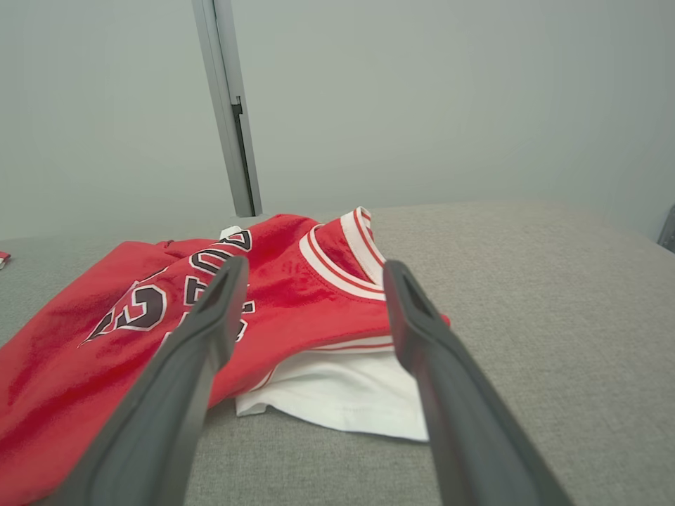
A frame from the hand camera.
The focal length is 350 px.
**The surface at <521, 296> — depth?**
0.305 metres

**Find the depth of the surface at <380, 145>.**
0.724 metres

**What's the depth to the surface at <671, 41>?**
0.620 metres

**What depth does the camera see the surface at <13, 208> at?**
0.755 metres

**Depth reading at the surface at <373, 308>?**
0.263 metres

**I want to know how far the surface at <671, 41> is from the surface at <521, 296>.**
0.697 metres

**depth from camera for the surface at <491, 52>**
0.639 metres

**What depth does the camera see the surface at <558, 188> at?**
0.766 metres

